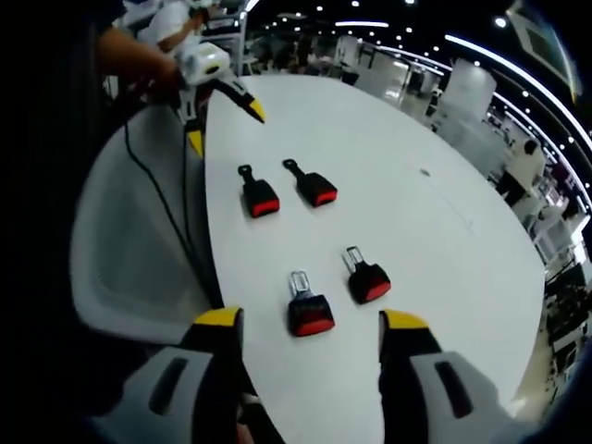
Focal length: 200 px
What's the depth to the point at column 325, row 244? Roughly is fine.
About 0.30 meters.
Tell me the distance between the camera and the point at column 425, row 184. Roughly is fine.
Somewhere near 0.46 meters.
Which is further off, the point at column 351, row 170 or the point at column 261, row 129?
Probably the point at column 261, row 129.
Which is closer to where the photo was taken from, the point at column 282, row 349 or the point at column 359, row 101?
Should be the point at column 282, row 349.
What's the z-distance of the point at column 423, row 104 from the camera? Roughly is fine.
Close to 2.94 meters.
